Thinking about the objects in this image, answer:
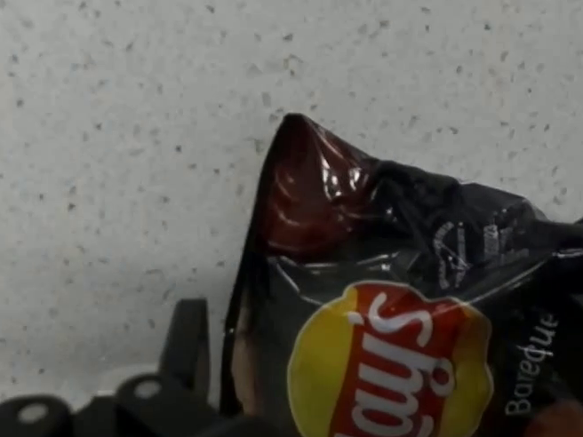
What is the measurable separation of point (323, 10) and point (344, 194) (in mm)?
54

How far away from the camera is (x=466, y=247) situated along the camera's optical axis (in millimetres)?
165

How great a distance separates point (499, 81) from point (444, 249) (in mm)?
64

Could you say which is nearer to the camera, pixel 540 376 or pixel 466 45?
pixel 540 376

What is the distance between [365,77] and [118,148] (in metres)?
0.074

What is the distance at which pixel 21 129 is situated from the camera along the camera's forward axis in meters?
0.177

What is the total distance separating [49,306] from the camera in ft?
0.620

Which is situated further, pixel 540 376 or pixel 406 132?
pixel 406 132

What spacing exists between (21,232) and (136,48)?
0.061 meters

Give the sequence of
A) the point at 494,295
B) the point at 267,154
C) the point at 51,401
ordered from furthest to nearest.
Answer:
the point at 267,154 → the point at 494,295 → the point at 51,401

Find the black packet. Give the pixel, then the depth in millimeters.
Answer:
(476, 276), 161 millimeters

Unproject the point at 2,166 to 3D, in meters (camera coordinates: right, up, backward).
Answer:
(-0.080, 0.014, -0.178)

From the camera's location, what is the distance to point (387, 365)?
15.8 centimetres

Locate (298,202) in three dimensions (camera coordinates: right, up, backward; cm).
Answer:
(0.2, 0.4, -17.3)

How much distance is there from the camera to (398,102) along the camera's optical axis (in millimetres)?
196

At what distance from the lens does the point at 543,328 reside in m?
0.163

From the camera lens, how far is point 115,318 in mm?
194

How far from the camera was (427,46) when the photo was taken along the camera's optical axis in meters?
0.194
